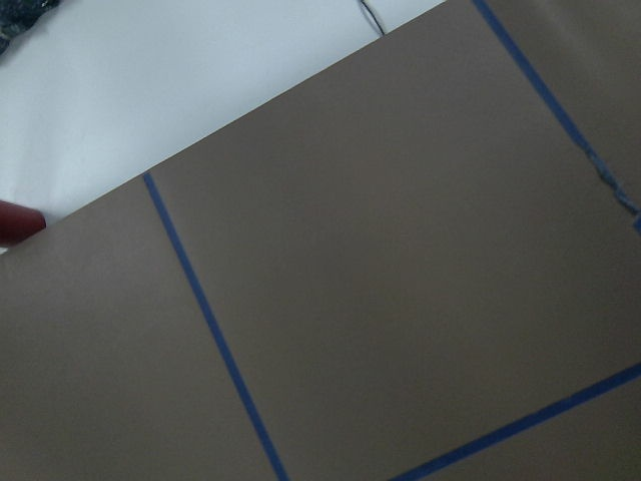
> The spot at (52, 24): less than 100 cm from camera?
yes
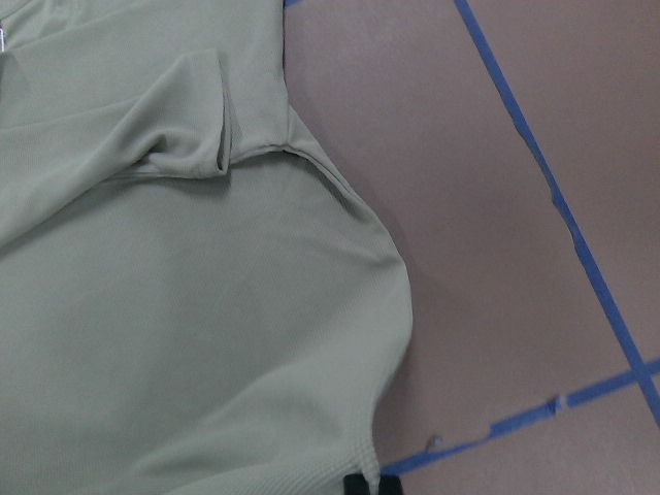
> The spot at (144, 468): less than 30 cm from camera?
no
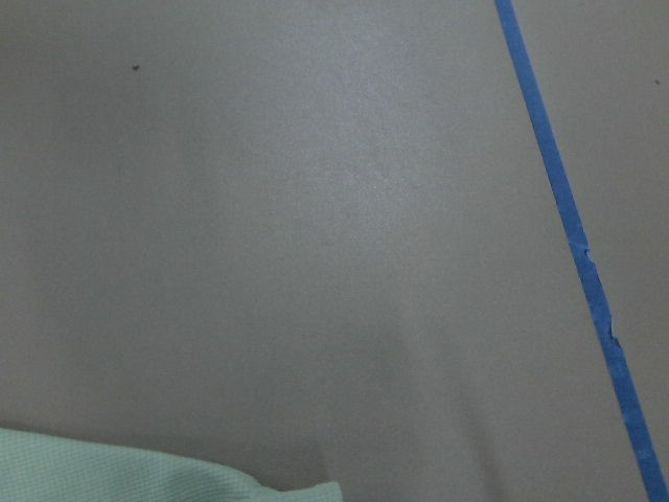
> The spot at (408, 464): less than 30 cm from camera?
yes
